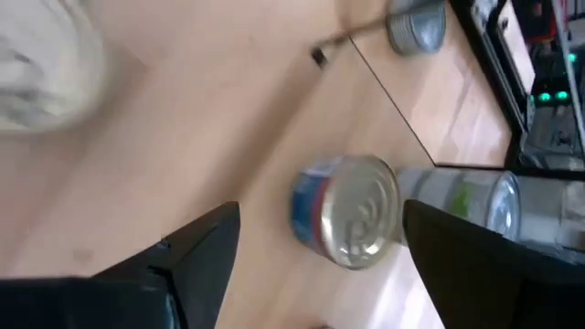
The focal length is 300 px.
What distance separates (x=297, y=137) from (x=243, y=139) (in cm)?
4.7

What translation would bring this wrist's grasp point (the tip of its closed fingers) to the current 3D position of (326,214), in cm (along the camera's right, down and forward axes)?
(1.5, 1.7, 10.0)

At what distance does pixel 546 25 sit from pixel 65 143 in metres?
3.53

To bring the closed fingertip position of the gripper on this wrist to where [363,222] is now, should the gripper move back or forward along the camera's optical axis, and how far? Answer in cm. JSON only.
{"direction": "forward", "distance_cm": 12.1}

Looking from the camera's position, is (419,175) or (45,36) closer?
(45,36)

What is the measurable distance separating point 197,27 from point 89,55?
0.09 metres

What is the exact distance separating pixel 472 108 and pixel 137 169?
1.726 ft

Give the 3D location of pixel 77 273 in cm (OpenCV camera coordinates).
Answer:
(-13.8, 7.1, 19.2)

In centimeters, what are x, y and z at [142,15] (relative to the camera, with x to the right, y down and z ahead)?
(-10.1, -10.2, 20.3)

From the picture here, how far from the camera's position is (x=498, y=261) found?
6.4 centimetres

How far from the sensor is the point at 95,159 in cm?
19.3

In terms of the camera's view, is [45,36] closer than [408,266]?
Yes

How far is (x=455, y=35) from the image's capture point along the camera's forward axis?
0.46m

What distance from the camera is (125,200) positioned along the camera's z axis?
205 mm

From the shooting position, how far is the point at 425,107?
1.384 ft

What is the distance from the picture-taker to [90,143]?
0.626 ft

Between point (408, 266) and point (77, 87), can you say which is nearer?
point (77, 87)

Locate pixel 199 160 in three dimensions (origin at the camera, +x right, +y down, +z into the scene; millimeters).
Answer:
(-70, -3, 234)

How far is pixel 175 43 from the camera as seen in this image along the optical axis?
0.712 ft

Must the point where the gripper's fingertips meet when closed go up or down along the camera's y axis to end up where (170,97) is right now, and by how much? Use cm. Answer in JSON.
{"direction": "up", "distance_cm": 6.7}

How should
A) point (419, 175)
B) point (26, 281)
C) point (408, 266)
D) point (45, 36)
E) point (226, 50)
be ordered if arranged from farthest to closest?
point (408, 266), point (419, 175), point (226, 50), point (45, 36), point (26, 281)

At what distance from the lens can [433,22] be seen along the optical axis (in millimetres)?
358

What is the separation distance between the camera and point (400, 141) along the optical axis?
1.043ft

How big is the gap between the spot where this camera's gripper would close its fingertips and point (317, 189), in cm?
11.0

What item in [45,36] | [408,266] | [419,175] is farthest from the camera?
[408,266]

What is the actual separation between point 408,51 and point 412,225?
1.065 ft

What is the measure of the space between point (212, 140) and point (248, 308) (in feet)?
0.43
